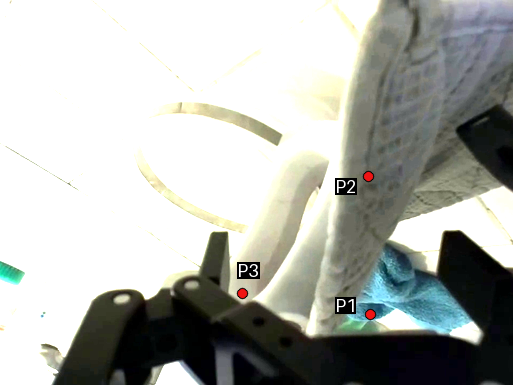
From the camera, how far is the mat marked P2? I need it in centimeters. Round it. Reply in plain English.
The mat marked P2 sits about 11 cm away.
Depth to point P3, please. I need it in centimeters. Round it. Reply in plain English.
Point P3 sits about 18 cm away.
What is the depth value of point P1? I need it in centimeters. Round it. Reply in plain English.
That's 40 cm.
